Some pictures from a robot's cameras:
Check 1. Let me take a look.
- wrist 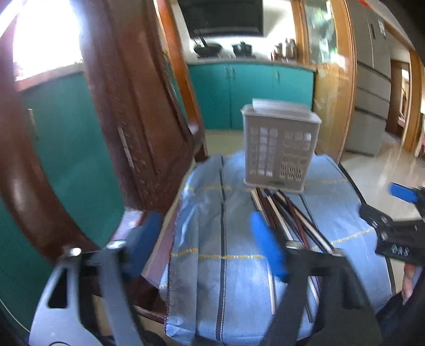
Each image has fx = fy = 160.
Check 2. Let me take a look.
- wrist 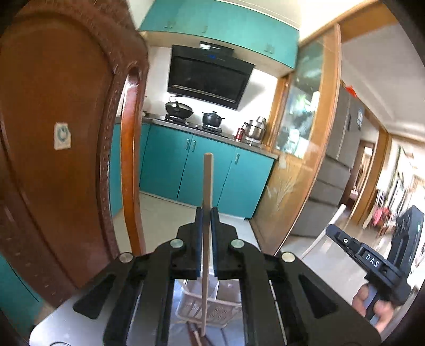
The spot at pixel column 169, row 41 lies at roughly 1.48m from the camera.
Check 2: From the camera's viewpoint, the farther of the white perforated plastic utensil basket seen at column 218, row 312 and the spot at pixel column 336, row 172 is the spot at pixel column 336, row 172.
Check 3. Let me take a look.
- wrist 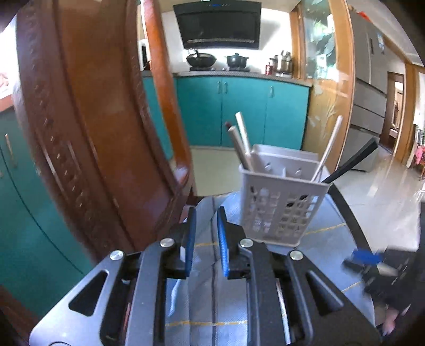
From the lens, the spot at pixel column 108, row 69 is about 0.12m away.
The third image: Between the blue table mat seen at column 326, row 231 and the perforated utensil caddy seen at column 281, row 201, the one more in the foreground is the perforated utensil caddy.
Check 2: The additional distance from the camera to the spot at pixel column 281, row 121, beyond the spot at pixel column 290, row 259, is 1.58m.
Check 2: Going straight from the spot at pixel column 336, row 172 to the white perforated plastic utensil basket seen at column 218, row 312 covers 1.87m.
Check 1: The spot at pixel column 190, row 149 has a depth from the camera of 0.32m.
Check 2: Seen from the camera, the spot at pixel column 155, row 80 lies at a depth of 1.77m.
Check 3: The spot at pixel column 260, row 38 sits 1.37m from the camera.
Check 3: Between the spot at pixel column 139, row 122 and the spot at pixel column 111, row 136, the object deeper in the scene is the spot at pixel column 139, row 122.
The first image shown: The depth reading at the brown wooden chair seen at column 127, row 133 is 0.16m.
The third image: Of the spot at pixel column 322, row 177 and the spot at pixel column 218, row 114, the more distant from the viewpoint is the spot at pixel column 218, row 114.
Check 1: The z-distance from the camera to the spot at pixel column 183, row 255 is 0.21m.
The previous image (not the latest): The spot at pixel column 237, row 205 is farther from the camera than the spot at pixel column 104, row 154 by 1.50m.
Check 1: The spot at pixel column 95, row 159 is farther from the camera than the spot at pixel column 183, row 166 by 0.18m.
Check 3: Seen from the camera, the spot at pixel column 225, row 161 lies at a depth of 1.46m.
